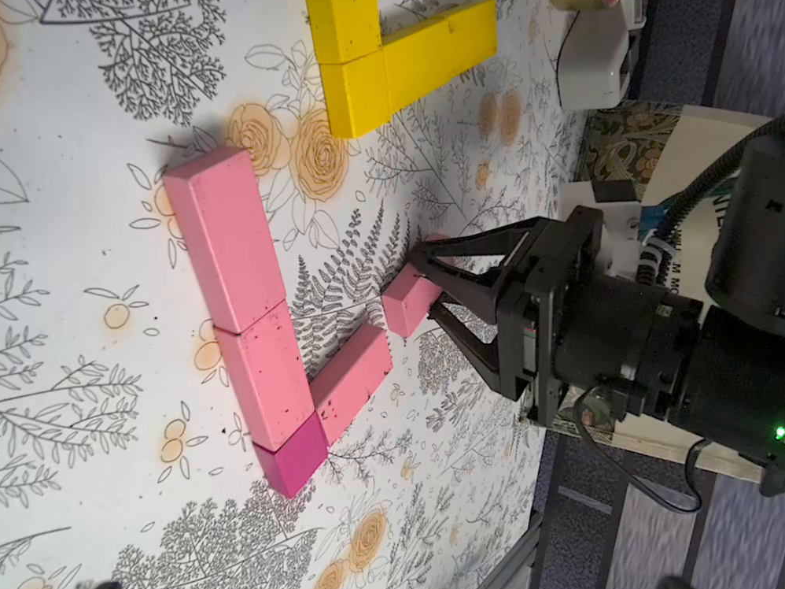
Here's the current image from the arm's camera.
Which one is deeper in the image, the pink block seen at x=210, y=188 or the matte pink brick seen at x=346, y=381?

the matte pink brick

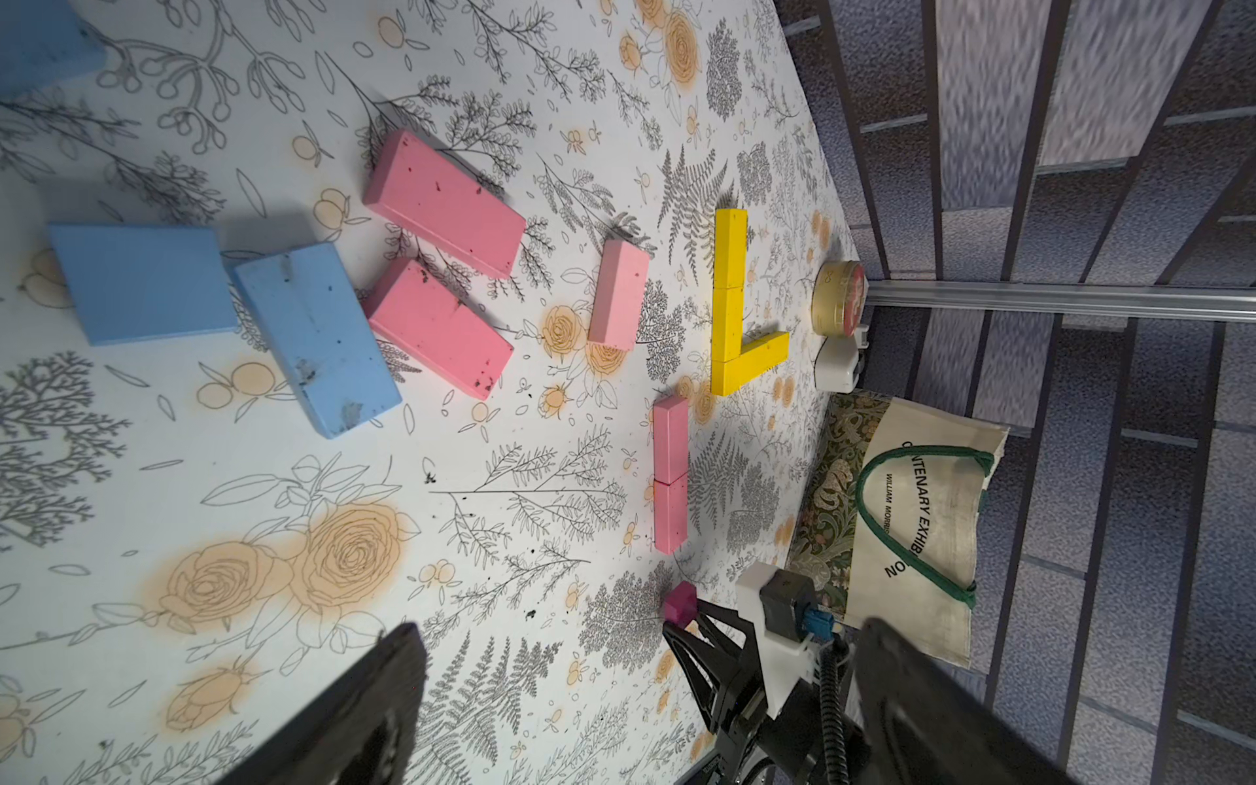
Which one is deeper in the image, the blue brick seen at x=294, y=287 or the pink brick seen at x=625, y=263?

the pink brick

